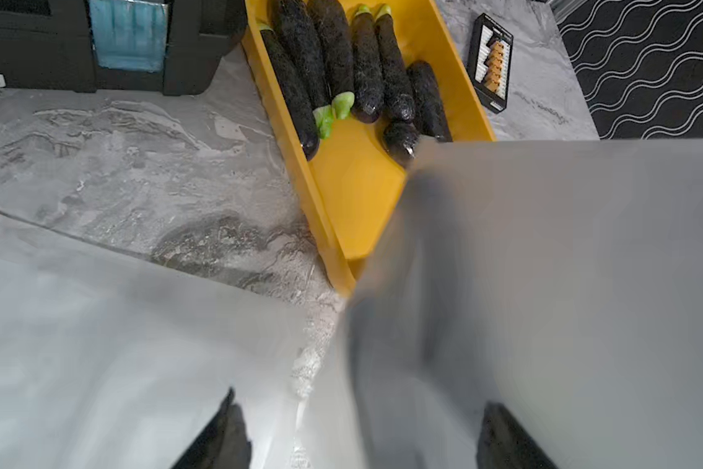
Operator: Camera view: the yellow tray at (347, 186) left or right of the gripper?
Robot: My answer: left.
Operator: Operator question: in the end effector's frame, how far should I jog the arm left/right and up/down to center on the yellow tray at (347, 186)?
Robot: It's 19 mm to the left and 110 mm down in the gripper's frame.
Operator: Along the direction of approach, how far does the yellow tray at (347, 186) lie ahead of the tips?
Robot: 346 mm.
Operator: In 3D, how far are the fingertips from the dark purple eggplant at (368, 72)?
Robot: It measures 409 mm.
